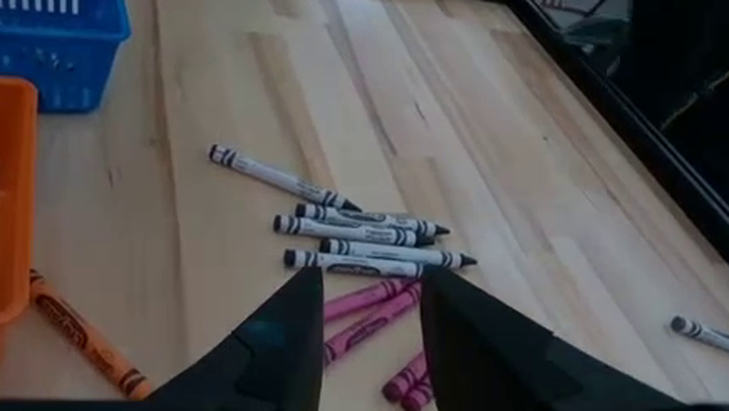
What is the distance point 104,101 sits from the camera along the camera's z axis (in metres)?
0.298

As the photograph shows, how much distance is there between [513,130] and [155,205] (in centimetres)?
29.0

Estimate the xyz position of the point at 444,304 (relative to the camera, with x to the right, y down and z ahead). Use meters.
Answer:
(0.013, 0.016, 0.089)

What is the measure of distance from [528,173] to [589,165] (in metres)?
0.072

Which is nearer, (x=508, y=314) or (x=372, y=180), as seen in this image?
(x=508, y=314)

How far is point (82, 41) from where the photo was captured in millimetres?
245

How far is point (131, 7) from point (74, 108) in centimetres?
12.6

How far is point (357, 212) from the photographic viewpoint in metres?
0.308

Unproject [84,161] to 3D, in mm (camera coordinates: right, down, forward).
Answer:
(-142, -22, 264)

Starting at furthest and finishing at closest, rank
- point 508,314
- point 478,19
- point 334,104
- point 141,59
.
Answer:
point 478,19 > point 334,104 > point 141,59 > point 508,314

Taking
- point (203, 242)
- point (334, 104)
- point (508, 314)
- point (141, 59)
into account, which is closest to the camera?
point (508, 314)

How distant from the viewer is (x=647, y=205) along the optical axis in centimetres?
43.5

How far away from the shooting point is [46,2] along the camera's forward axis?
318 mm

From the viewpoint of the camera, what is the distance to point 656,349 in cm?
32.8

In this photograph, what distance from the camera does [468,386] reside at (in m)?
0.081

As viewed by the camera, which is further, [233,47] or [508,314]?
[233,47]

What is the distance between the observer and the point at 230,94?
34.3 cm

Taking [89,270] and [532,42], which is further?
[532,42]

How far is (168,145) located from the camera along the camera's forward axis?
0.293 m

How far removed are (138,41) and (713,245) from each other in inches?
17.26

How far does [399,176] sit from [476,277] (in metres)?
0.080

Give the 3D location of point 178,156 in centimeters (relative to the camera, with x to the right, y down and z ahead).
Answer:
(-10.2, -2.7, 29.0)

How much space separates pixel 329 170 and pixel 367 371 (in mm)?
128
